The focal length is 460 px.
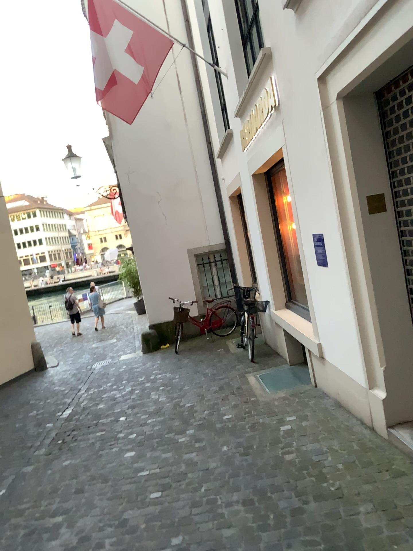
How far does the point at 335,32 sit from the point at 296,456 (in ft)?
9.11

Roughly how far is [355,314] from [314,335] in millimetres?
1267

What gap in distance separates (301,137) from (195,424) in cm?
286

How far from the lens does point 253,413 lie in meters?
4.46

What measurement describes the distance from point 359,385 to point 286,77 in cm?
259

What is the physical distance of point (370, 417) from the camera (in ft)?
11.1

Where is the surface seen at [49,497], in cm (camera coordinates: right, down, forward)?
(-122, 178, 360)

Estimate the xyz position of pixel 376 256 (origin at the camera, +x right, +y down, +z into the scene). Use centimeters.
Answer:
(116, -9, 311)

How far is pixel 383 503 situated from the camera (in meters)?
2.47

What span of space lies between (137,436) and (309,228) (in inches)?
103

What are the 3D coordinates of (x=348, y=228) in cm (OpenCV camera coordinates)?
(101, -29, 323)

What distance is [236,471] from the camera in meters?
3.26

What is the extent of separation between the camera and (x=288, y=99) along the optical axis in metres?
3.91

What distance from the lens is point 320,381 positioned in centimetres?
462

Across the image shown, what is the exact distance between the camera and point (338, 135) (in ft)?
10.2

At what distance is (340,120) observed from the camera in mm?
3070

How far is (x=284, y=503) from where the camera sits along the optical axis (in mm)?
2689

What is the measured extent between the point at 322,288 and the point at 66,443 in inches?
122
